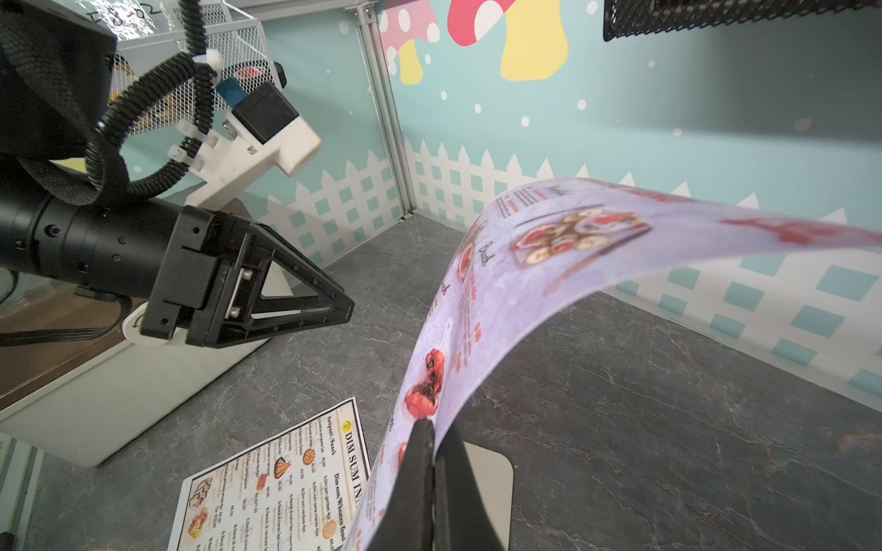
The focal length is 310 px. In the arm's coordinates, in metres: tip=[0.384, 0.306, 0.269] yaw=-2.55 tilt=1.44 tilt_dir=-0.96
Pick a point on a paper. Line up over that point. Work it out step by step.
Paper: at (277, 498)
Spot straight below the gripper: below the image
Error right in the image ≈ -0.213 m
Error up in the image ≈ 0.094 m
Image right, in the arm's axes = (cos(yaw), sin(yaw)) = (cos(-2.55), sin(-2.55)) = (-0.830, -0.558)
Image up, in the arm's axes = (-sin(yaw), cos(yaw)) = (0.558, -0.830)
Move = error right × image right + error up × image up = -0.213 × (-0.830, -0.558) + 0.094 × (0.558, -0.830) = (0.229, 0.041) m
Target = tip + move = (0.384, 0.306) + (0.229, 0.041) = (0.613, 0.347) m
Distance to move = √(0.229² + 0.041²) = 0.233 m
Lined up before the move (within 0.02 m)? 0.233 ≥ 0.02, so no
